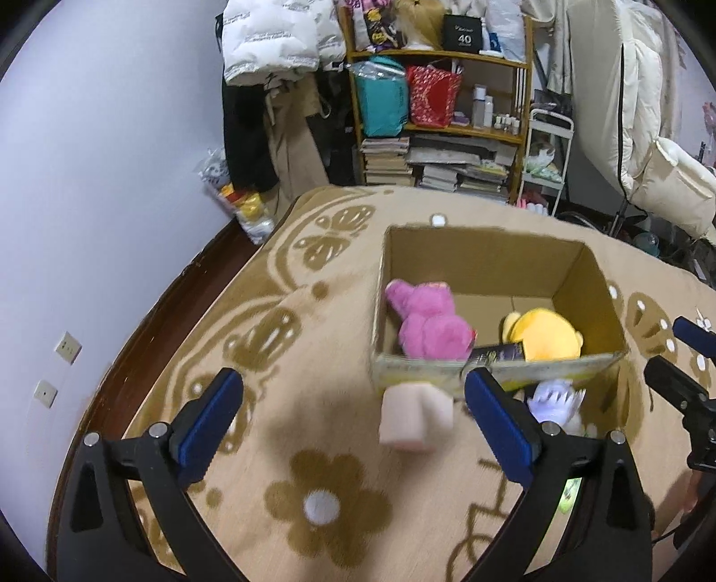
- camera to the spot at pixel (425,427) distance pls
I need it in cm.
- The range from the camera to the spot at pixel (425,427) is 19.1 centimeters.
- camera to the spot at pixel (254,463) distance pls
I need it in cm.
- The range from the camera to the spot at pixel (254,463) is 23.0 centimeters.
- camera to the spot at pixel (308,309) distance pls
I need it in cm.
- The range from the camera to the spot at pixel (308,309) is 35.2 centimeters.
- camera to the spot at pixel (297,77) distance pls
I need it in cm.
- The range from the camera to the spot at pixel (297,77) is 77.0 centimeters.
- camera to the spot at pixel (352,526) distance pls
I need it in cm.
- The range from the camera to the spot at pixel (352,526) is 18.2 centimeters.
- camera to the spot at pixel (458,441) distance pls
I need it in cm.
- The range from the camera to the spot at pixel (458,441) is 23.3 centimeters.
